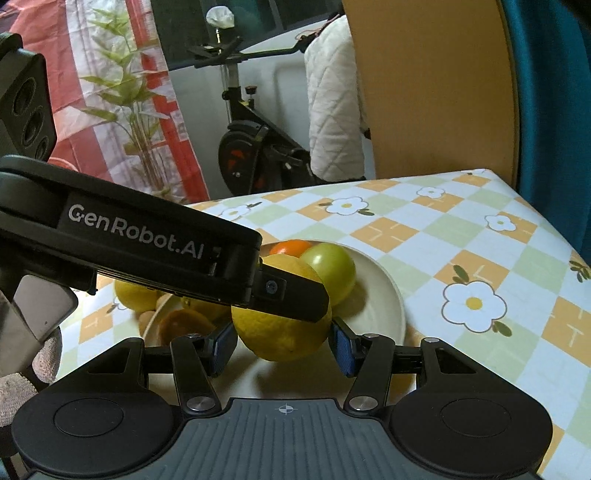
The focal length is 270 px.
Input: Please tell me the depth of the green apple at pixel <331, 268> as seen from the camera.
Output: 18.6 cm
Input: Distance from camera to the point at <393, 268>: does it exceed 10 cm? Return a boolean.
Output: True
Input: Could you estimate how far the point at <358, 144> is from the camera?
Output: 71.1 cm
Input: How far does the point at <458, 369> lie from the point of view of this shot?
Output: 6.8 cm
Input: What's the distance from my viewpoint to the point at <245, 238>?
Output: 6.8 cm
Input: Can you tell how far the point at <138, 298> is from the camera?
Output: 23.9 cm
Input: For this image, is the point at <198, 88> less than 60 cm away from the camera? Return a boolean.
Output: False
